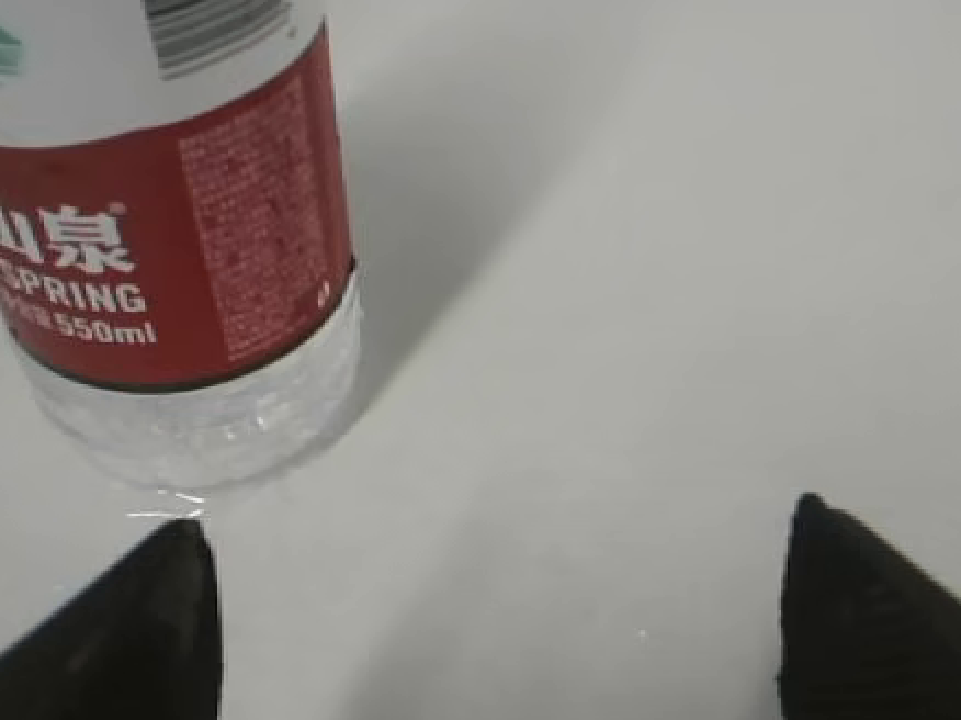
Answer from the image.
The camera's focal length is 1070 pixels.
The TCP, moving up or down in the tool frame to center on the bottle near [102, 38], needs to go 2 in up.
The red label near [174, 255] lies roughly 3 in from the fingertips.
The off-center distance of the bottle near [102, 38] from the gripper centerline is 2 in left.
